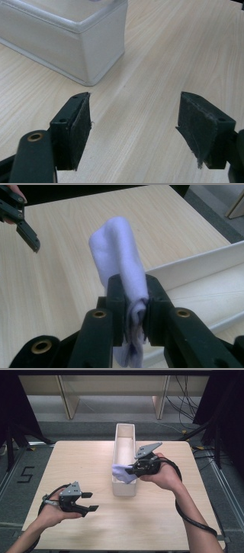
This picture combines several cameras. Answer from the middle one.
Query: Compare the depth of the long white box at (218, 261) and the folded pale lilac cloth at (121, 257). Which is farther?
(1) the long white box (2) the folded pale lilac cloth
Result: (1)
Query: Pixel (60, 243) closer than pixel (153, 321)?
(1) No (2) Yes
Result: (1)
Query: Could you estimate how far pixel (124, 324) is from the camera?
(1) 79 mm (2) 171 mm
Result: (1)
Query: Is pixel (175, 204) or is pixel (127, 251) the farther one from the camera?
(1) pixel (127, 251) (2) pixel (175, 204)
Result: (2)
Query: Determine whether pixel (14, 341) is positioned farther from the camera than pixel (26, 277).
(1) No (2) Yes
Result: (1)
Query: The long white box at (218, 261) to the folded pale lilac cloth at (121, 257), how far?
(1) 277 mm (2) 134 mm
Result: (1)
